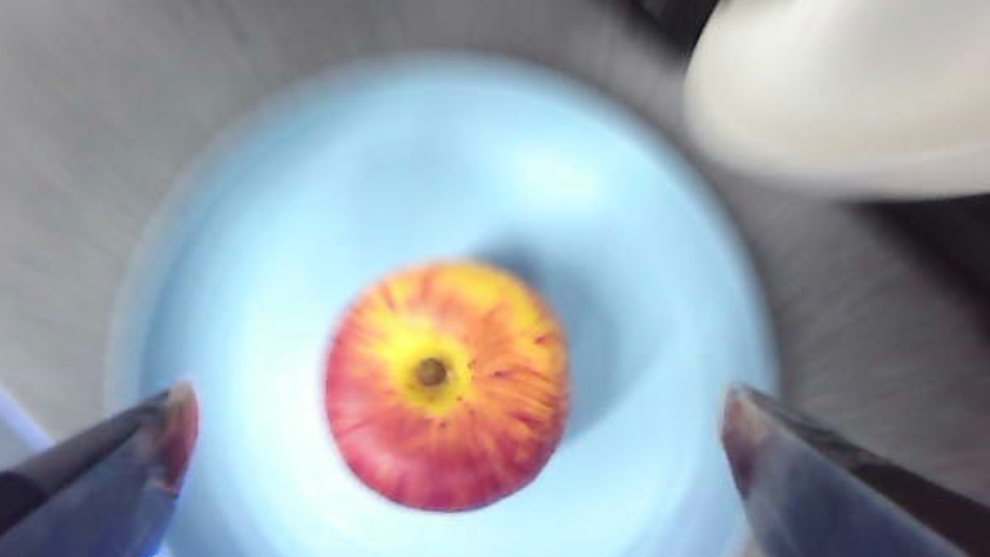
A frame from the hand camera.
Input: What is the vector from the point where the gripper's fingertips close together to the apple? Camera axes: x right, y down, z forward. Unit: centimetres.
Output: (-0.5, 0.8, 5.5)
